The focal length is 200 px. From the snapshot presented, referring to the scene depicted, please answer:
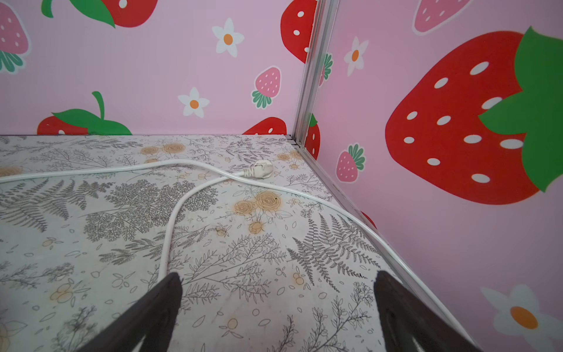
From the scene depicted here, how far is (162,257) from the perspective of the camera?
21.0cm

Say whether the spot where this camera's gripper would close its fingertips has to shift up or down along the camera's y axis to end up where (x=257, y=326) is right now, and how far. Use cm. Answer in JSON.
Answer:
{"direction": "down", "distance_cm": 8.2}

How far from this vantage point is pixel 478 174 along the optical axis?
221 mm

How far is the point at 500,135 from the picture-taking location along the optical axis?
203 mm

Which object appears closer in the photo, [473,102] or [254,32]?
[473,102]

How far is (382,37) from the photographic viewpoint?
323 millimetres

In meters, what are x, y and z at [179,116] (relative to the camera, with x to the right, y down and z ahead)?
(-0.225, -0.115, 0.454)

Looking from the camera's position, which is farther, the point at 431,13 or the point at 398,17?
the point at 398,17

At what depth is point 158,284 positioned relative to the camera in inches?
3.28

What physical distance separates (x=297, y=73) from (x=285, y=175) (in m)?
0.263

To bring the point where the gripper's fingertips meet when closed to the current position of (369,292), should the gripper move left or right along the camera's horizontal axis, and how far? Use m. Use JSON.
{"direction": "right", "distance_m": 0.103}

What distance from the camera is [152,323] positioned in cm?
7.5

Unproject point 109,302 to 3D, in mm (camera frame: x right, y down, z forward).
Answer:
(-149, 109, 175)

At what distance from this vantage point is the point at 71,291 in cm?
17.7

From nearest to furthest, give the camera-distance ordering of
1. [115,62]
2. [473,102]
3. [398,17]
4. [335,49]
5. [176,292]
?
[176,292] < [473,102] < [398,17] < [115,62] < [335,49]

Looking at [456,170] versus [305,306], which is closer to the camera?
[305,306]

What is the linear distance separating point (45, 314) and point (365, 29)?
0.524 meters

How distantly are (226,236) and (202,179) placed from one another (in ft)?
0.393

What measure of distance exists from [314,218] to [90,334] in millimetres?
254

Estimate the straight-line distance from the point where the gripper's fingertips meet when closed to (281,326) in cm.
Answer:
12.2

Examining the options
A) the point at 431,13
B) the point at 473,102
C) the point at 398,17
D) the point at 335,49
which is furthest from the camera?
the point at 335,49

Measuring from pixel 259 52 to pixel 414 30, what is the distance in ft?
0.953

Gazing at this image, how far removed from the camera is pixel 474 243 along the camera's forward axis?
0.754ft

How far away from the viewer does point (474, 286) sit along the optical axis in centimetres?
23.2

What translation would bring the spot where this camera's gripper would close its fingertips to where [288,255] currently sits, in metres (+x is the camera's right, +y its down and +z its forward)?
(0.013, 0.047, 0.148)

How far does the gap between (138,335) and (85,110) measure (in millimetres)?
488

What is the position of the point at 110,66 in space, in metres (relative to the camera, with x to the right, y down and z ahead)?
(-0.311, -0.180, 0.367)
